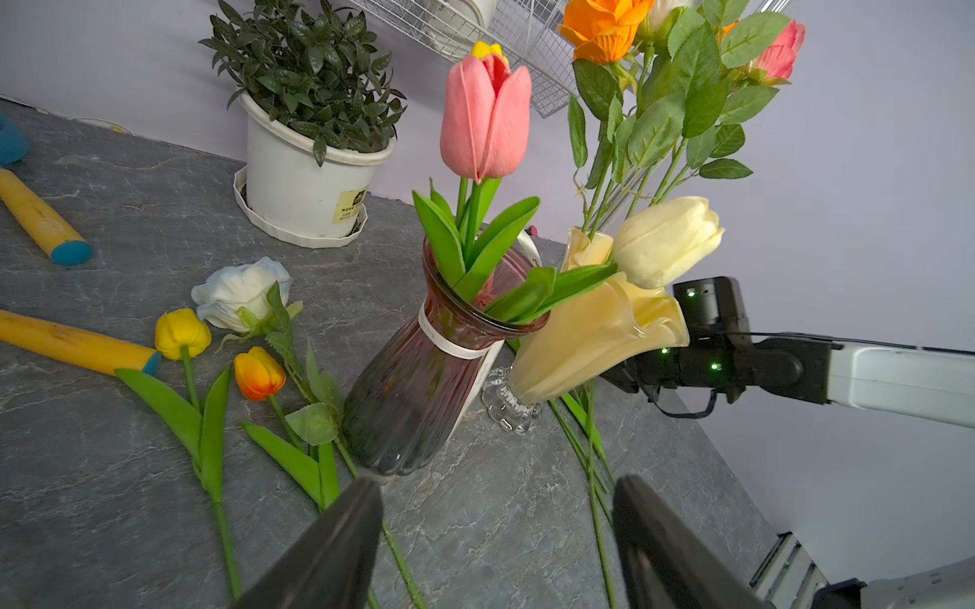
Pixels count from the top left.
<question>Would a stick that only spans the distance from the camera to the purple vase be long enough to touch the pink tulip near (489, 94) from the camera?
[a] no
[b] yes</question>
<answer>b</answer>
<question>Would the orange tulip near (600, 24) have a smaller row number than the purple vase in an image array where row 0 is the top?
[a] no
[b] yes</question>
<answer>b</answer>
<question>Does a tool sliding straight from the orange tulip near (600, 24) to the purple vase move toward the image's left edge?
[a] no
[b] yes</question>
<answer>b</answer>
<question>From the camera's view, is it untrue that the purple vase is not to the left of the orange tulip near (600, 24)?
[a] yes
[b] no</question>
<answer>a</answer>
